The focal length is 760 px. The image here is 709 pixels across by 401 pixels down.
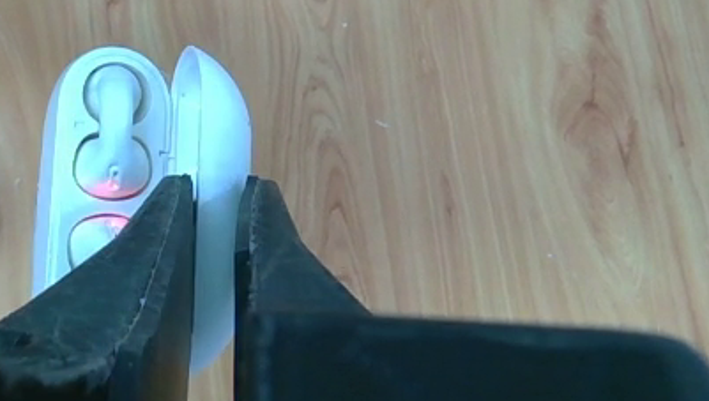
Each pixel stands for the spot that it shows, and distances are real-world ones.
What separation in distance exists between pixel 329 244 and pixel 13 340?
368 mm

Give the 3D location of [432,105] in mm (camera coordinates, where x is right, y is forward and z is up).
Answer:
(46, 470, 59)

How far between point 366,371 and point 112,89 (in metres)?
0.13

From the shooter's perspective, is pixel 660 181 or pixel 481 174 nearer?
pixel 481 174

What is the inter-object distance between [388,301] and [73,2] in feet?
0.81

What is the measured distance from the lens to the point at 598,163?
497mm

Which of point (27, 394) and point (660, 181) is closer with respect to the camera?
point (27, 394)

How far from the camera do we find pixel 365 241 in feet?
1.46

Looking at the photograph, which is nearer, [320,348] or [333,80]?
[320,348]

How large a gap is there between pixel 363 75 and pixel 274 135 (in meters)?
0.07

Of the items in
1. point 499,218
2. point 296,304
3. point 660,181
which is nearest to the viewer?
point 296,304

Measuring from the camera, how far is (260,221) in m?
0.11

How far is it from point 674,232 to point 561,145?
88 millimetres

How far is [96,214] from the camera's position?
0.15 metres

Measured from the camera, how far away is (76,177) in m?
0.14

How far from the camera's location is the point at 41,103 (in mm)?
398

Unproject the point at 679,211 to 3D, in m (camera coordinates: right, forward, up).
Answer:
(0.199, 0.510, -0.004)

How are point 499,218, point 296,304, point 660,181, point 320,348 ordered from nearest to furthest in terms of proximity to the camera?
point 320,348, point 296,304, point 499,218, point 660,181

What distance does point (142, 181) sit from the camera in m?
0.15

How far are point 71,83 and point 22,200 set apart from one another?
0.27m

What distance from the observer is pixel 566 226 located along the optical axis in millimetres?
484

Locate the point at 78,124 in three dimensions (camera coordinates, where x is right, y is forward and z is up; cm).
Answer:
(-5.6, 14.7, 1.5)

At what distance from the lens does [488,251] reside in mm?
466
